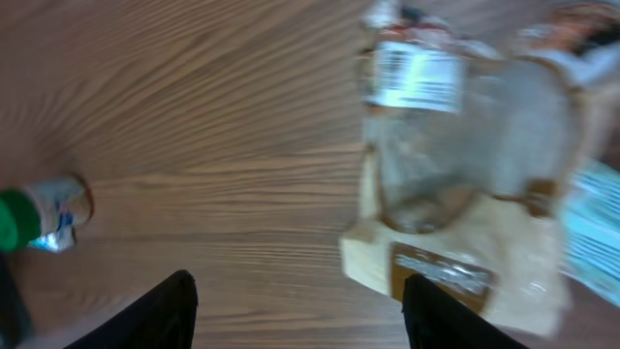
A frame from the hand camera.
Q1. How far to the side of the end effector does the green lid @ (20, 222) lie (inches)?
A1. Left 12.1 in.

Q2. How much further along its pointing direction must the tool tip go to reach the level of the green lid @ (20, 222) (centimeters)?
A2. 20.6 cm.

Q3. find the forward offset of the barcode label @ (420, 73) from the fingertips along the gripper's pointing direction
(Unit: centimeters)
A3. 12.4 cm.

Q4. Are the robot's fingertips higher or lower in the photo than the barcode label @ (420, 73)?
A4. Lower.

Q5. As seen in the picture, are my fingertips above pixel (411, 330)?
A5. Yes.

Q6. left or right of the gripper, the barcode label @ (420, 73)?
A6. Right.

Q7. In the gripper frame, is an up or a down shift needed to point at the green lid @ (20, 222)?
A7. Down.

